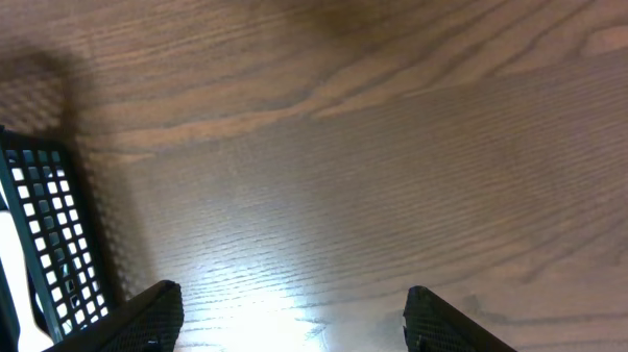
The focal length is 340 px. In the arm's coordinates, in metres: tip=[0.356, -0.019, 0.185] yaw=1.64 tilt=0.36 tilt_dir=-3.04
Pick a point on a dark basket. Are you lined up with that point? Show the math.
Dark basket: at (28, 159)
Spot straight below the gripper: (294, 211)
Error right in the image: about -0.187 m
Error up in the image: about 0.043 m
Image right, in the arm's axes = (cos(yaw), sin(yaw)) = (cos(1.64), sin(1.64)) = (-0.069, 0.998)
Image up, in the arm's axes = (-sin(yaw), cos(yaw)) = (-0.998, -0.069)
Move = error right * image right + error up * image up = -0.187 * (-0.069, 0.998) + 0.043 * (-0.998, -0.069) = (-0.030, -0.190) m
Target = tip + move = (0.356, -0.019) + (-0.030, -0.190) = (0.326, -0.209) m
Distance to move = sqrt((-0.030)^2 + (-0.190)^2) = 0.192 m
Lined up (within 0.02 m)? 0.192 >= 0.02, so no
